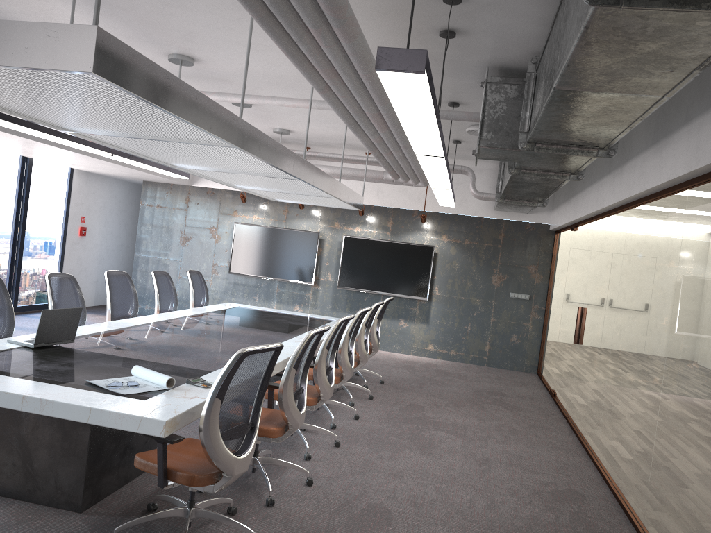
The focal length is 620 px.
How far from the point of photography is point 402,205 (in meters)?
10.8

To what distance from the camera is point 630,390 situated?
195 inches

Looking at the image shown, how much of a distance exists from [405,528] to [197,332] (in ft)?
9.41

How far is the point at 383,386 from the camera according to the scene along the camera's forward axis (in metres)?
8.00

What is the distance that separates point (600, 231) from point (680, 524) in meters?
3.89

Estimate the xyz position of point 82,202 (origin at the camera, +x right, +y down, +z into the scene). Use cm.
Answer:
(-504, -118, 1136)

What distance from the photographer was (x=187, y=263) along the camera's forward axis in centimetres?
1155

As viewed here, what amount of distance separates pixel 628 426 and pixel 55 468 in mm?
4107

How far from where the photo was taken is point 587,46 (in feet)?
8.52

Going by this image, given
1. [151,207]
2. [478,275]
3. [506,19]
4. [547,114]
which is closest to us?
[547,114]

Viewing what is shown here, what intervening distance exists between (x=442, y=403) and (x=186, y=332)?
327 centimetres

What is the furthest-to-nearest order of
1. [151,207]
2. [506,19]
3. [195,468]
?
[151,207] → [506,19] → [195,468]

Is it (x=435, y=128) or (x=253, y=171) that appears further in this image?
(x=253, y=171)

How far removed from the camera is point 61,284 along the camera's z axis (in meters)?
5.65

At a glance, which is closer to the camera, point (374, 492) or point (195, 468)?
point (195, 468)

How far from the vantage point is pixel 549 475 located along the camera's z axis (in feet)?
17.3

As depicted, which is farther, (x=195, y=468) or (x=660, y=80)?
(x=195, y=468)

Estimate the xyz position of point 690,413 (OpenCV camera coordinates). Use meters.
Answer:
(1.99, 0.87, 3.65)

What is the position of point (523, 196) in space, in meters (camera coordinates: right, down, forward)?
(2.19, -0.92, 8.03)

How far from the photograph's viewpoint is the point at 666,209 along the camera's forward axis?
4609mm

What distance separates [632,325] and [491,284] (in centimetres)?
542

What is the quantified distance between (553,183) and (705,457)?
3.79m

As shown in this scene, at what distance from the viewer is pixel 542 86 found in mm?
3977
